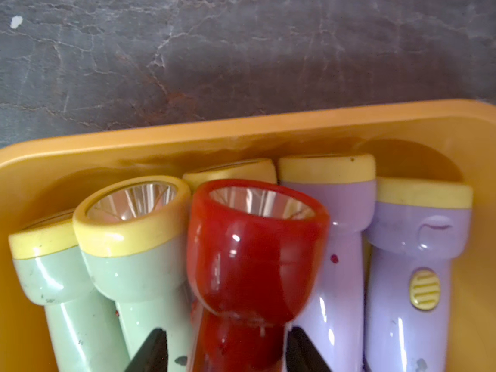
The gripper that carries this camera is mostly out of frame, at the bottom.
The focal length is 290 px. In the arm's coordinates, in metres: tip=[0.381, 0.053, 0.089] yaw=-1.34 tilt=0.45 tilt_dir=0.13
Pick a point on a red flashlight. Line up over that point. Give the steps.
Red flashlight: at (258, 230)
Going straight down, the gripper lands at: (224, 349)
Gap right in the picture ~ 0.008 m
Gap up in the picture ~ 0.039 m
Picture right, in the arm's axes = (cos(yaw), sin(yaw)) = (cos(-1.34), sin(-1.34)) = (0.229, -0.973)
Picture up, in the arm's axes = (-sin(yaw), cos(yaw)) = (0.973, 0.229)
Move = gap right * picture right + gap up * picture up = 0.008 * (0.229, -0.973) + 0.039 * (0.973, 0.229) = (0.040, 0.001) m
Target = tip + move = (0.381, 0.053) + (0.040, 0.001) = (0.421, 0.054) m
Length of the move = sqrt(0.040**2 + 0.001**2) = 0.040 m
Lined up before the move (within 0.02 m)? 0.040 >= 0.02, so no
